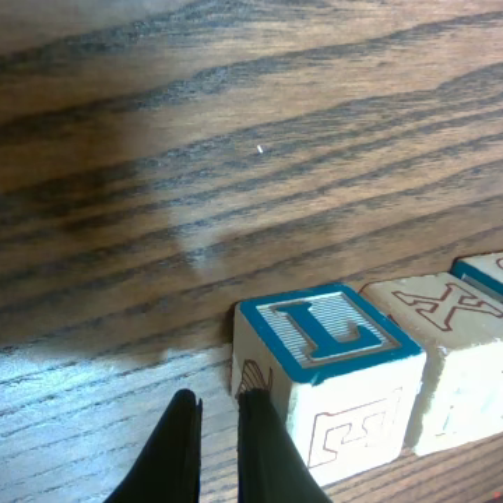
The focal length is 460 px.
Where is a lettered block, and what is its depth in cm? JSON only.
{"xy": [481, 341], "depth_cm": 9.5}
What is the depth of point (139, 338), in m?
0.101
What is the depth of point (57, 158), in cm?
8.0
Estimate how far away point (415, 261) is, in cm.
11.9
